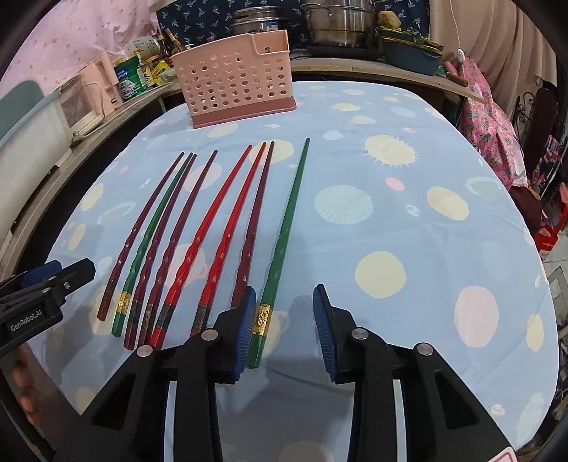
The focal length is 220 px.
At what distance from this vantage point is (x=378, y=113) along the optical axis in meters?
0.29

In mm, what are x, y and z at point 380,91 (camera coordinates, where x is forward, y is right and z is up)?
(376, 212, 328)

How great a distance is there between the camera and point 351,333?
74 mm

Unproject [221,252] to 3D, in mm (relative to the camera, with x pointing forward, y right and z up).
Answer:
(161, -48, -10)

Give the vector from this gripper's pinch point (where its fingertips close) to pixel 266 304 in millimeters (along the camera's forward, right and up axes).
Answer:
(3, -13, -4)

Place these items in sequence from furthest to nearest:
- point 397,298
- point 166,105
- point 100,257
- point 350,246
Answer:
point 166,105
point 100,257
point 350,246
point 397,298

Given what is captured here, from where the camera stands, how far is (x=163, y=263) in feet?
0.53

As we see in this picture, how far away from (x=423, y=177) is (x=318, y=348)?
0.620 ft

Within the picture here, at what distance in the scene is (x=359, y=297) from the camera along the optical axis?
12.9 centimetres

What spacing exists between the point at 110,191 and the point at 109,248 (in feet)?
0.46

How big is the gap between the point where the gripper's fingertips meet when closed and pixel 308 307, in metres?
0.01

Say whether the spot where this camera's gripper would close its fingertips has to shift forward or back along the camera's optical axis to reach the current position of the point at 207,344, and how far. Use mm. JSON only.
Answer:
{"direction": "back", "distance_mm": 60}

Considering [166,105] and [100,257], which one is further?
[166,105]

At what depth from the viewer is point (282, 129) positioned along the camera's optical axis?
0.891 ft

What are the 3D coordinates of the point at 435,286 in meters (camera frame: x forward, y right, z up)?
(0.123, 0.102, -0.033)

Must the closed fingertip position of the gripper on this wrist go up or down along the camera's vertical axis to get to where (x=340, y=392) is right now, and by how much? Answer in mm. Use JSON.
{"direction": "down", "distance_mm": 48}

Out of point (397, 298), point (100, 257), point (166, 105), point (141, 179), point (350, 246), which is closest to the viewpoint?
point (397, 298)

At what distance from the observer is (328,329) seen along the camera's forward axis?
3.22 inches

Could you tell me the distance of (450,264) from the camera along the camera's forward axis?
0.424ft

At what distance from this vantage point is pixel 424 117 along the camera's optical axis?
280 mm

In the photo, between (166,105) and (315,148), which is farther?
(166,105)

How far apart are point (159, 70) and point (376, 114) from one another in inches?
40.62

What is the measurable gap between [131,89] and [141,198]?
0.79 m

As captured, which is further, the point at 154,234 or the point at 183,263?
the point at 154,234

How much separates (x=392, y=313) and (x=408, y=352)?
5.5 centimetres

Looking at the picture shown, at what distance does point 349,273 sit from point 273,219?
0.242 ft

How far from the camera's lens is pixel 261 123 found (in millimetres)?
292
